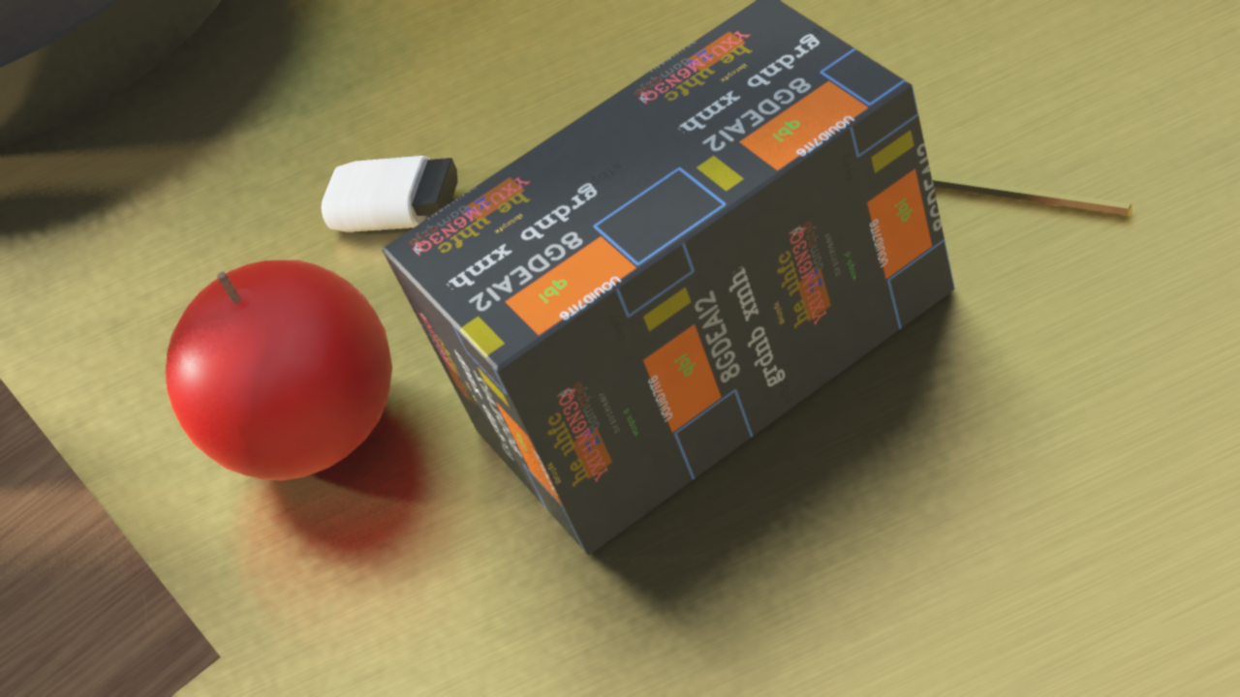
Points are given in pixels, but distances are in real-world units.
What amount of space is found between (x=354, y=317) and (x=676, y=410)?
0.097 m

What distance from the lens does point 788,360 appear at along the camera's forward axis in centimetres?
48.3

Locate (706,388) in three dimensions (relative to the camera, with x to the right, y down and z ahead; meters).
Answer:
(0.022, 0.010, 0.471)

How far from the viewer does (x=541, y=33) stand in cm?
64.0

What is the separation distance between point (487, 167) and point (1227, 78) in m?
0.231

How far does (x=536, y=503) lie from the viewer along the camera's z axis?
49.7 centimetres

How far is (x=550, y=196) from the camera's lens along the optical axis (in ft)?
1.514

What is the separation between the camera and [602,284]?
435 millimetres

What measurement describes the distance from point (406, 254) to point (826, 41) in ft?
0.398

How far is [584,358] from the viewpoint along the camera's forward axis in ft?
1.444

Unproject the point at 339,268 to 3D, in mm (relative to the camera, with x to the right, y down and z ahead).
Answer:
(-90, -26, 586)

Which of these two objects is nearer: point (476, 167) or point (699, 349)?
point (699, 349)

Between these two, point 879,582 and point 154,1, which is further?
point 154,1

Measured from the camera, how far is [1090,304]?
490 mm

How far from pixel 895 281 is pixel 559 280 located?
3.99 inches

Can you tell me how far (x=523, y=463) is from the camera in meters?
0.479

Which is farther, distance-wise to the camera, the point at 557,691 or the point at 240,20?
the point at 240,20
